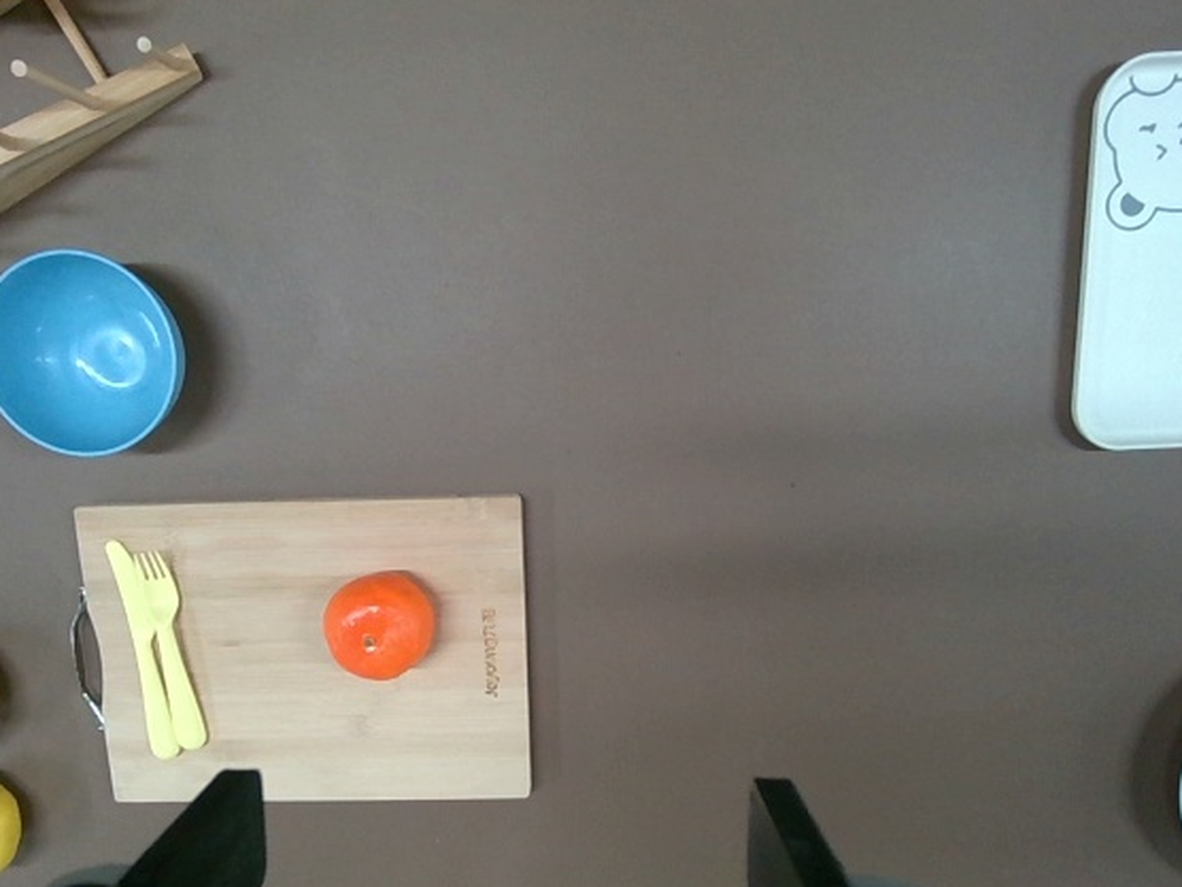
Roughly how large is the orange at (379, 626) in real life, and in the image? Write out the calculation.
Physical size ≈ 7.7 cm
Opposite edges: (328, 644), (434, 608)
Size in the image = √((434 − 328)² + (644 − 608)²) = 112 px
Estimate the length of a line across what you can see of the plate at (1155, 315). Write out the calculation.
Physical size ≈ 26.6 cm
Opposite edges: (1153, 54), (1153, 447)
Size in the image = 447 − 54 = 393 px
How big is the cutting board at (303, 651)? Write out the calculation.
Physical size ≈ 32.6 cm
Opposite edges: (100, 657), (525, 645)
Size in the image = √((525 − 100)² + (657 − 645)²) = 425 px
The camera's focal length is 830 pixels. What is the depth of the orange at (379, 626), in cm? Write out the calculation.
Depth = focal length × physical size / size in the image = 830 × 7.7 / 112 = 57.1 cm
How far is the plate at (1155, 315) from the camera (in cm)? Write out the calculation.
Depth = focal length × physical size / size in the image = 830 × 26.6 / 393 = 56.2 cm
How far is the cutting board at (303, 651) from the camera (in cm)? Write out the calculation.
Depth = focal length × physical size / size in the image = 830 × 32.6 / 425 = 63.7 cm
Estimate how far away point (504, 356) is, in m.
0.592
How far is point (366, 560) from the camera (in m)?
0.608
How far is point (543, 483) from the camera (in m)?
0.609
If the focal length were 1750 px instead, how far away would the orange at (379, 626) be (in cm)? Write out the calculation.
Depth = focal length × physical size / size in the image = 1750 × 7.7 / 112 = 120.3 cm
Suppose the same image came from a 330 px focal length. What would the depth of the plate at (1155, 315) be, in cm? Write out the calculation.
Depth = focal length × physical size / size in the image = 330 × 26.6 / 393 = 22.3 cm
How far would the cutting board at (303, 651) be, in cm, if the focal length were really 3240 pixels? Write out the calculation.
Depth = focal length × physical size / size in the image = 3240 × 32.6 / 425 = 248.5 cm
